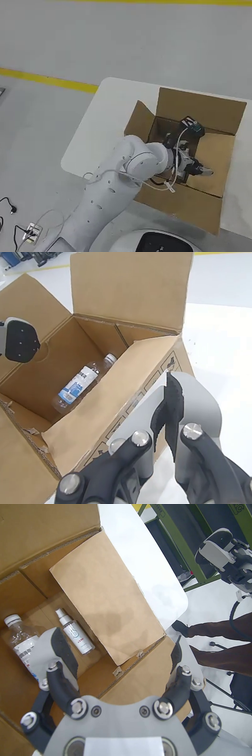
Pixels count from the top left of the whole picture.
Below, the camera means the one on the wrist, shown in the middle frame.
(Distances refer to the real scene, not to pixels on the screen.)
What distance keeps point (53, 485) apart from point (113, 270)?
30.7cm

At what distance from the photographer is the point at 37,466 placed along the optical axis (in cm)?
22.9

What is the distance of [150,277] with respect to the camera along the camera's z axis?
262mm

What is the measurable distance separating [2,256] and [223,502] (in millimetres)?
6707

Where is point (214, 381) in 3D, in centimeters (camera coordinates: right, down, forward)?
(17.6, 0.7, 37.0)

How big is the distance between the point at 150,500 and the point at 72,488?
28.3cm

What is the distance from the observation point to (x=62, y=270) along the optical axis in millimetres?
3743

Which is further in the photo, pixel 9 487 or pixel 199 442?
pixel 9 487

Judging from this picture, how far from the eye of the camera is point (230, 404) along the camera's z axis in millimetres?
325

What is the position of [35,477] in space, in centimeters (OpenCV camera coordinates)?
(-9.6, 10.6, 21.9)

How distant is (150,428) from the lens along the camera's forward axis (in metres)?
0.093

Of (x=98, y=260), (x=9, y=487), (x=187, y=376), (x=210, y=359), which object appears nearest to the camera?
(x=187, y=376)

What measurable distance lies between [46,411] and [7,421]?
0.642 feet

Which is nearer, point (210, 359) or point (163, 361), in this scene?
point (163, 361)

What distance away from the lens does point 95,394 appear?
0.307 metres

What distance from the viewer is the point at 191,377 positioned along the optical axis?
0.364ft

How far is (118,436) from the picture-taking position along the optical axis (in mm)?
91

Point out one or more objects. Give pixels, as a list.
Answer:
- clear bottle [82,382]
